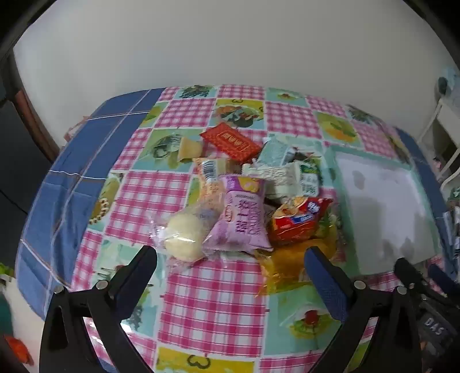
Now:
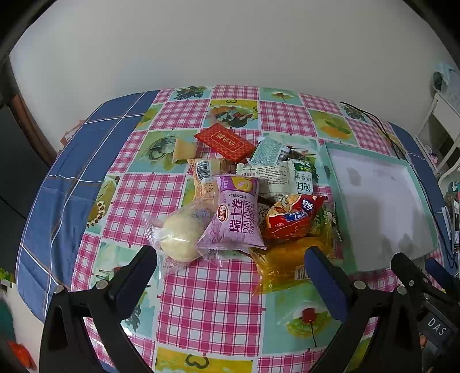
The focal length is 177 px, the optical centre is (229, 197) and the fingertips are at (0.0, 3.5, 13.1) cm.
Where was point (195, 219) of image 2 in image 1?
[200, 219]
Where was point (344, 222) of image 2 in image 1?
[349, 225]
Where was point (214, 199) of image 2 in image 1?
[220, 199]
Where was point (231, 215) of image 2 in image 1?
[238, 216]
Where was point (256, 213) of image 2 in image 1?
[262, 214]
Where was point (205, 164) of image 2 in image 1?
[211, 163]
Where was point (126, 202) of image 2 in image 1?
[130, 200]
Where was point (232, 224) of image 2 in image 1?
[238, 225]
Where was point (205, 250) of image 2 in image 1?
[210, 250]
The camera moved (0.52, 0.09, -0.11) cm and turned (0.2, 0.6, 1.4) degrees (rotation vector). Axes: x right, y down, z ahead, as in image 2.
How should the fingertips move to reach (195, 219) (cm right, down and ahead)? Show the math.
Match in image 1: (200, 219)
Lens distortion: small
With the camera's turn undone = (200, 219) rotated by (-0.2, -0.6, -1.4) degrees = (199, 220)
Parallax in x = 199 − 195 = 4 px, too small to triangulate
Estimated depth ≈ 19.5 cm
Right of the camera = (x − centre x) × depth / focal length = (195 − 229) × 19.5 / 177 = -3.7 cm
Down from the camera = (y − centre y) × depth / focal length = (219 − 197) × 19.5 / 177 = 2.4 cm
Offset = (right, down, depth) − fingertips = (-3.7, 2.4, 19.5) − (0.0, 3.5, 13.1) = (-3.7, -1.1, 6.4) cm
Between the fingers? no
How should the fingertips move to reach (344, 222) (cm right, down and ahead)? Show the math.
Match in image 1: (349, 225)
Lens distortion: too large to triangulate
Estimated depth ≈ 20.5 cm
Right of the camera ≈ 16.0 cm
Down from the camera ≈ 3.5 cm
Offset = (right, down, depth) − fingertips = (16.0, 3.5, 20.5) − (0.0, 3.5, 13.1) = (16.0, 0.0, 7.4) cm
Between the fingers? no
